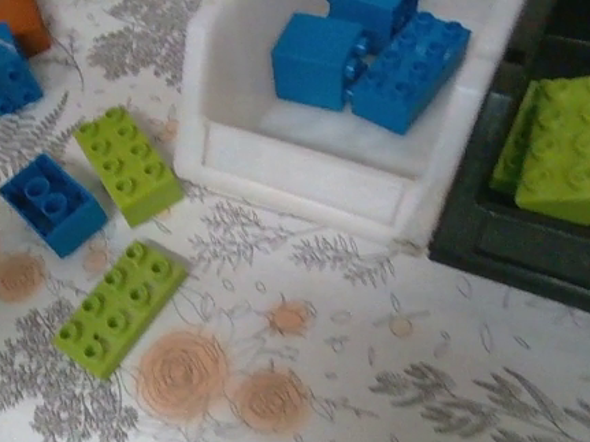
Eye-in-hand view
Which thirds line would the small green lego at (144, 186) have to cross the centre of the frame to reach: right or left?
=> Right
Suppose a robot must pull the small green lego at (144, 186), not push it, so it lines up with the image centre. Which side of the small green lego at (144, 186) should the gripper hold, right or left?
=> Right
